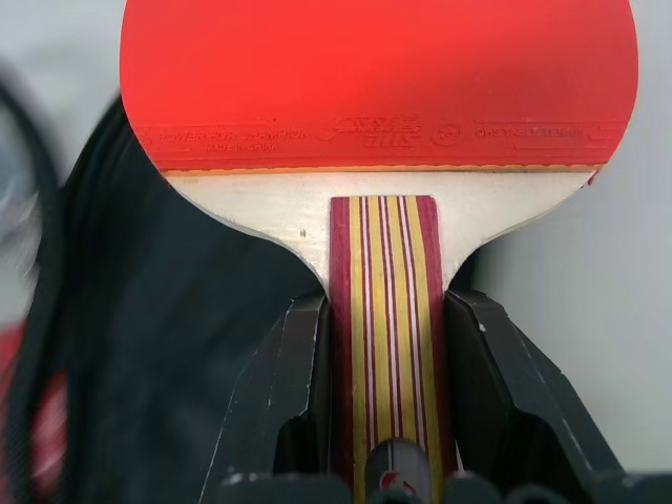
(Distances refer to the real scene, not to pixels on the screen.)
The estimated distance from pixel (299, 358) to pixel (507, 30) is 9.4 cm.
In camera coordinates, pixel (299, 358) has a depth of 6.7 cm.
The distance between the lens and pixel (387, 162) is 10.3 cm.
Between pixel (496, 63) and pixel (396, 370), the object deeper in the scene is pixel (496, 63).
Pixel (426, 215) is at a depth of 9.7 cm.
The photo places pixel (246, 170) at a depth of 10.5 cm.
